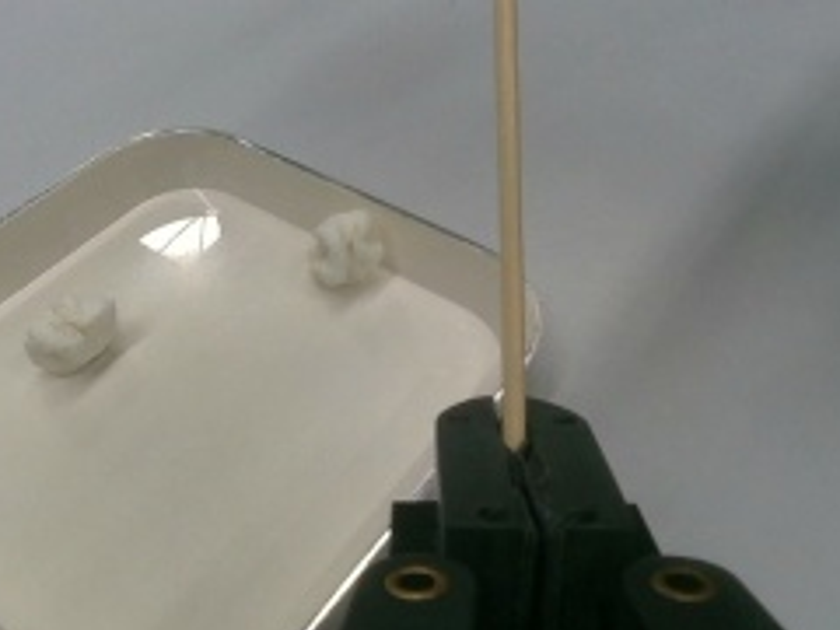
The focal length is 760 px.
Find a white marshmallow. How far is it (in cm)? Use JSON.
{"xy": [75, 330], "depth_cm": 19.1}
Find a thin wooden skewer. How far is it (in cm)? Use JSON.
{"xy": [505, 421], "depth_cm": 9.7}
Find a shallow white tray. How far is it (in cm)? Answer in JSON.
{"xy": [113, 519], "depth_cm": 17.5}
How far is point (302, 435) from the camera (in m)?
0.188
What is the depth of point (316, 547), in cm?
17.0
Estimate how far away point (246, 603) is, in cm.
16.3
